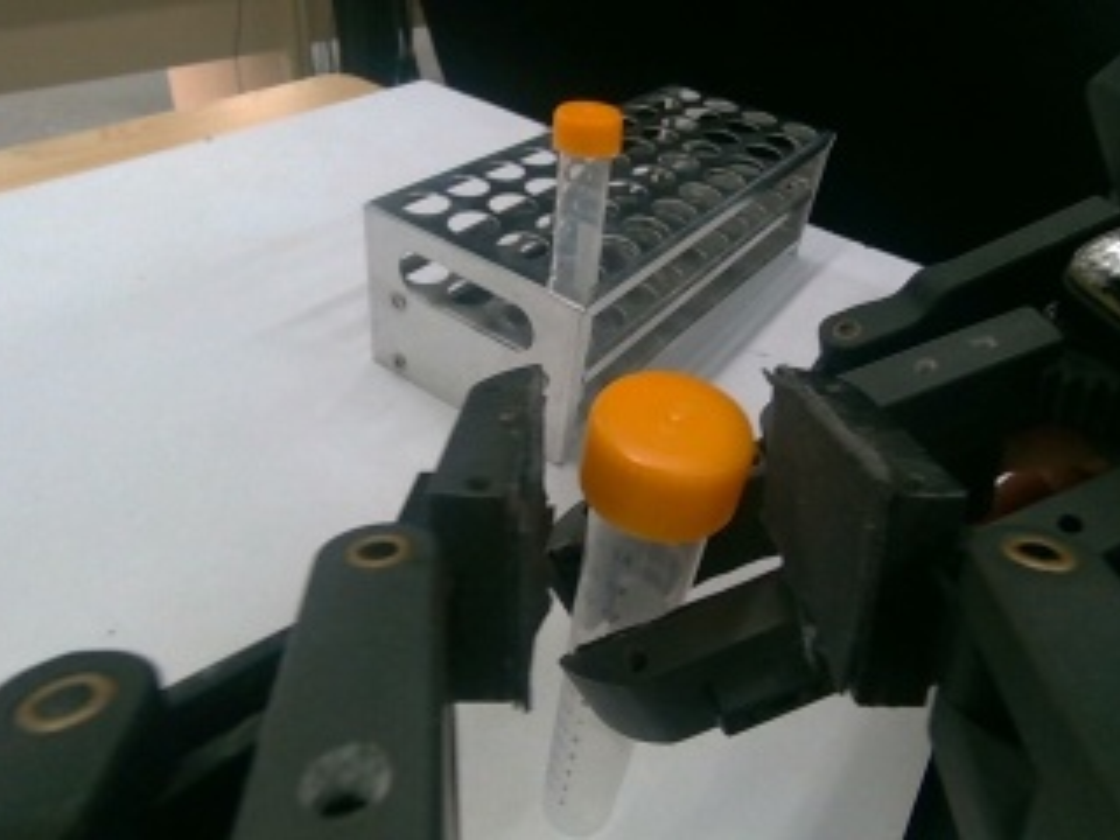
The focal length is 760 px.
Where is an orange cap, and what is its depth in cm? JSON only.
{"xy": [670, 446], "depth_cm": 9.1}
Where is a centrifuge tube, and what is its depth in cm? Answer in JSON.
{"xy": [589, 120], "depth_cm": 22.8}
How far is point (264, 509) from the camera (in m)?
0.264
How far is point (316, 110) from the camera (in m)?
0.589
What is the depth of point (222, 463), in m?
0.277
